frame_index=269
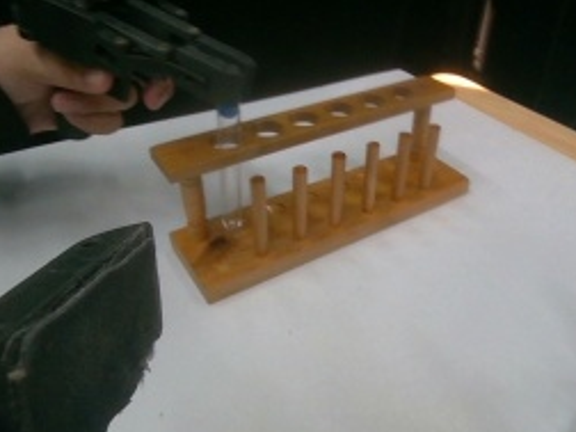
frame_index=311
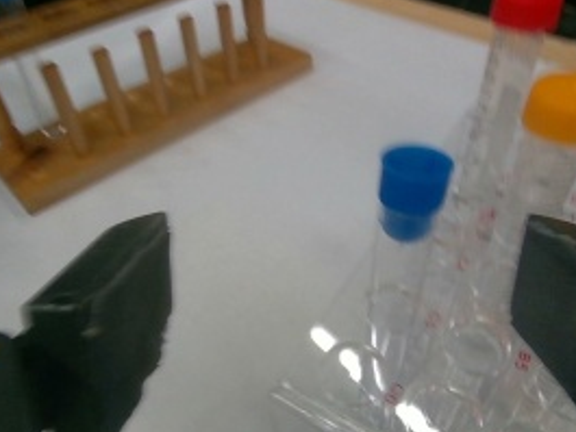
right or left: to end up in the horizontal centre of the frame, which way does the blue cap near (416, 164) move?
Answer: Left.
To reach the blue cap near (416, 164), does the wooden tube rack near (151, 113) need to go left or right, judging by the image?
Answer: Right.
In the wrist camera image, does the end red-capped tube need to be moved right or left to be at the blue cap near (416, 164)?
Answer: Left.
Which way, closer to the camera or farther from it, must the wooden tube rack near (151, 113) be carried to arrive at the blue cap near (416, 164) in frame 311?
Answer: Closer.
